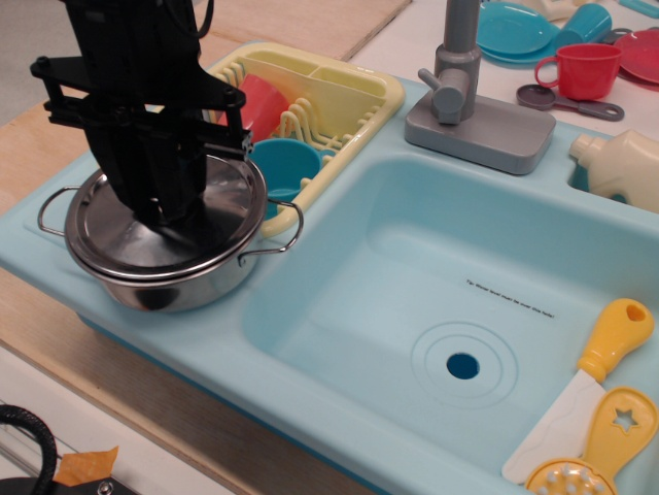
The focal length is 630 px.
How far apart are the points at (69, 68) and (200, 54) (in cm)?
5.6
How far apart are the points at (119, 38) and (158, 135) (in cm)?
4.0
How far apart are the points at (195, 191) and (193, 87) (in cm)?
6.2
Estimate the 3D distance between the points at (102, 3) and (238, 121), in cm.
6.5
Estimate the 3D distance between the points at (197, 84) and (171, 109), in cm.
1.7
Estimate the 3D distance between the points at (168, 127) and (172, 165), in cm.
1.6
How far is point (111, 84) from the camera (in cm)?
25.3
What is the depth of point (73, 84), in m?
0.26
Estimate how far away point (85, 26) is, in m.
0.24
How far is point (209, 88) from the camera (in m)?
0.26
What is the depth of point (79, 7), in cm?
23.4
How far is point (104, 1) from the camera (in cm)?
22.8
